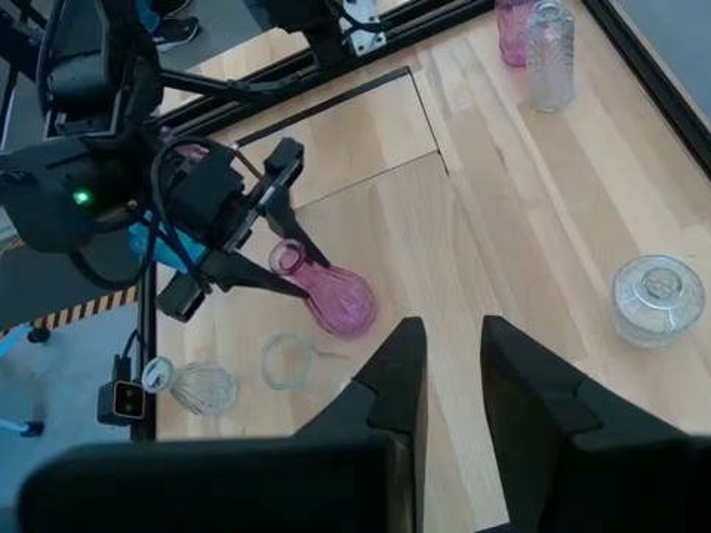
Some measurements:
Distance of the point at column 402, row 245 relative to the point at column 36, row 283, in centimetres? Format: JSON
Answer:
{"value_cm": 222.7}
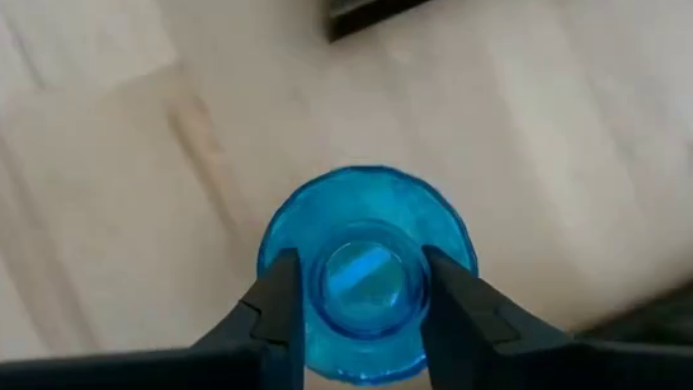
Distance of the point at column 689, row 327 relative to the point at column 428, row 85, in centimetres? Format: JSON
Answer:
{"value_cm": 15.9}
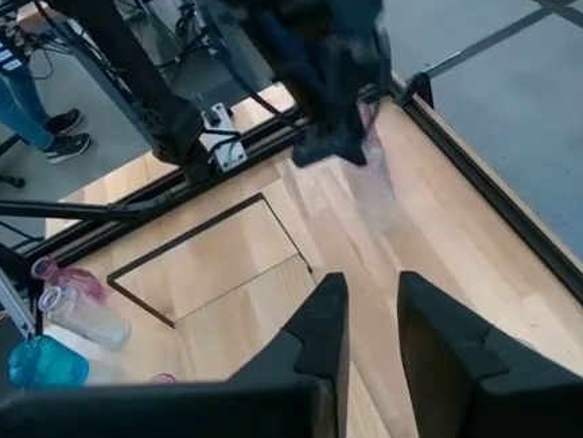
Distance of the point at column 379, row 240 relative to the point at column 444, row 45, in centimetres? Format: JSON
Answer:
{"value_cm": 176.0}
